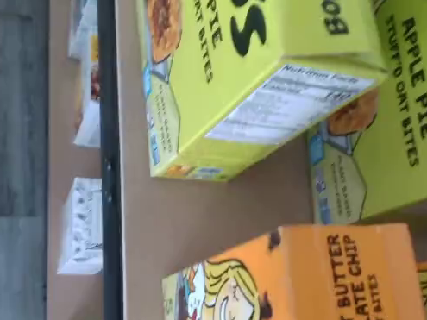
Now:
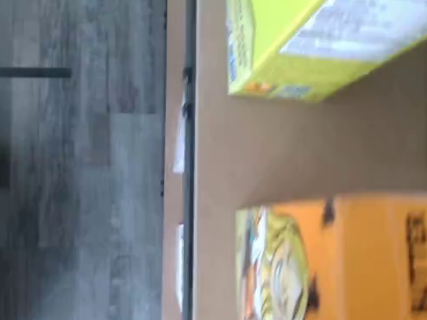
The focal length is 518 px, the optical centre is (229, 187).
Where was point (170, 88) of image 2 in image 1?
[53, 190]
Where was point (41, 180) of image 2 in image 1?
out of view
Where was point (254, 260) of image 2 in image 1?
[192, 311]
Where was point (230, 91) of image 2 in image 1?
[153, 173]
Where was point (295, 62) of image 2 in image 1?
[214, 146]
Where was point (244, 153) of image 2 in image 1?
[166, 227]
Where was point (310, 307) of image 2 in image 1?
[262, 319]
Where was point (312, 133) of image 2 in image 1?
[222, 207]
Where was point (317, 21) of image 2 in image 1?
[238, 111]
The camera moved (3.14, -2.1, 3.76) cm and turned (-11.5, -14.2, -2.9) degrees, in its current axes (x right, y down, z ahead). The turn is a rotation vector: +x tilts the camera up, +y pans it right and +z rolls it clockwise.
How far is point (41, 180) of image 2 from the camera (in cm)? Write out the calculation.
In image 1: out of view, so can't triangulate
Estimated depth ≈ 93.9 cm
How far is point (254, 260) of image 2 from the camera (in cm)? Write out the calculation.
In image 1: (192, 311)
Lens distortion: small
Without the rotation = (192, 311) rotated by (11.5, 14.2, 2.9) degrees = (317, 206)
Disparity in x = 317 - 254 = 63 px
Pixels from centre = 317 - 229 = 88 px
Depth = (focal length * move right - pixels from centre * move ahead) / disparity = (518 * 3.14 - 88 * 3.76) / 63 = (1626.52 - 330.88) / 63 = 1295.64 / 63 = 20.6 cm
